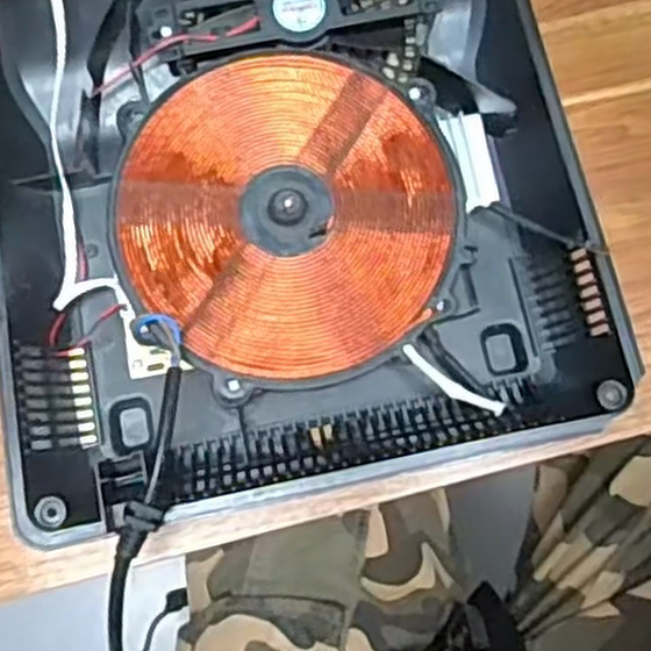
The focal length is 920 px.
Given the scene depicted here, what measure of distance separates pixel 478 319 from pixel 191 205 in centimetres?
14.8

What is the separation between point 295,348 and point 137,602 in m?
0.799

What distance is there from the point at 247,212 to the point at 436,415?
0.131 m

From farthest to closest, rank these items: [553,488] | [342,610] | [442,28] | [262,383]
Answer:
[553,488] > [342,610] > [442,28] > [262,383]

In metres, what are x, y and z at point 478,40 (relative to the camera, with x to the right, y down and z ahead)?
(0.079, -0.147, 0.466)

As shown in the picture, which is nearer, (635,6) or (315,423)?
(315,423)

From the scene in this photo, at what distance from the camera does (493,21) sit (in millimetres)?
464

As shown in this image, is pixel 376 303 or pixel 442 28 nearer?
pixel 376 303

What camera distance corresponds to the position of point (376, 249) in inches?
16.27

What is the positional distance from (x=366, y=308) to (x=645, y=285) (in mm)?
154

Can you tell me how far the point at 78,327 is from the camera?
435 mm

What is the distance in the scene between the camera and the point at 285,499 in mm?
442

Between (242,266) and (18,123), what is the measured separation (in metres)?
0.143

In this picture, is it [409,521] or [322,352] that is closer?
[322,352]

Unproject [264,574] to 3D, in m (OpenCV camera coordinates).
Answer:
(-0.039, 0.158, 0.597)

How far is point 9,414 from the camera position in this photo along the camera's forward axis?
0.388m

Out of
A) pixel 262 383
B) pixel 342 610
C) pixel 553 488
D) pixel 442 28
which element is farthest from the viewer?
pixel 553 488

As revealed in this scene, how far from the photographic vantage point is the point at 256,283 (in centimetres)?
41.1

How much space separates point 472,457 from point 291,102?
0.618 feet

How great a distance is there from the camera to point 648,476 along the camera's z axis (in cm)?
55.9

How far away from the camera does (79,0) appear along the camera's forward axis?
0.455 m

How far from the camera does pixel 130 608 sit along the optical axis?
1100 millimetres

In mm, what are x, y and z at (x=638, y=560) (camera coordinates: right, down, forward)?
(186, 139, 561)
